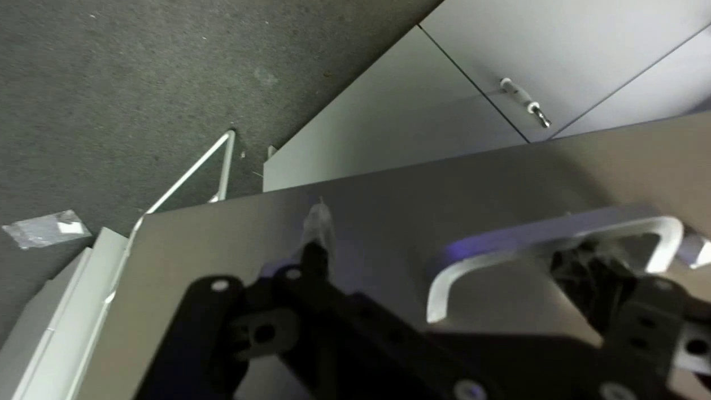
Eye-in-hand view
Given point <562, 270> and point <135, 95>, return the one farther from the camera.
point <135, 95>
Given point <324, 174> and point <48, 212>, return the one farther from the camera.
point <48, 212>
Given point <105, 58> and point <191, 177>, return the one farther from the camera.
point <191, 177>
Please determine how far apart point <324, 174> and point <562, 270> are.
about 84.4 cm
Point <148, 100> — depth?
about 120.9 cm
So how far is point <148, 100> from point <191, 177>?
about 27.8 cm
